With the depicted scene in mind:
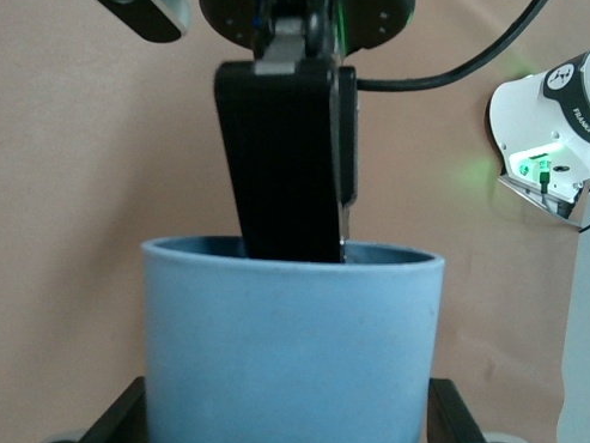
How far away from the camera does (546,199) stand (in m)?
0.711

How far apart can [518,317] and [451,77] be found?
1.743 ft

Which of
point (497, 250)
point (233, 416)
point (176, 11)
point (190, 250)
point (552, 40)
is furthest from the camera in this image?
point (552, 40)

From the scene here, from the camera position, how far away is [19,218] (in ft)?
1.310

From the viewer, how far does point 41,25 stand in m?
0.433

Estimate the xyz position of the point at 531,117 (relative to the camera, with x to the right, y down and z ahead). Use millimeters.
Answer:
(338, -148, 643)

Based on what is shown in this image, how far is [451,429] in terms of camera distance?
119mm

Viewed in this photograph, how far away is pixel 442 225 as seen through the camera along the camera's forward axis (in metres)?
0.616

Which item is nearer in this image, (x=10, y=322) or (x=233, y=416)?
(x=233, y=416)

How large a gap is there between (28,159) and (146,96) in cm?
12.1

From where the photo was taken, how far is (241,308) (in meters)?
0.102

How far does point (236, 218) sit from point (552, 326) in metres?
0.522

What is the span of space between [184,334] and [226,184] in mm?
384

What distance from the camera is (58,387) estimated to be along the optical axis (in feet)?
1.277

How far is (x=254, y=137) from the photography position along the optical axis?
120 millimetres

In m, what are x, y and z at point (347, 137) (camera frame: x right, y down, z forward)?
(0.016, -0.026, 0.142)

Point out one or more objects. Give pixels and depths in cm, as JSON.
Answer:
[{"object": "cup", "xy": [292, 383], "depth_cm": 10.4}]

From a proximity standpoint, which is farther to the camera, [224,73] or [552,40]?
[552,40]
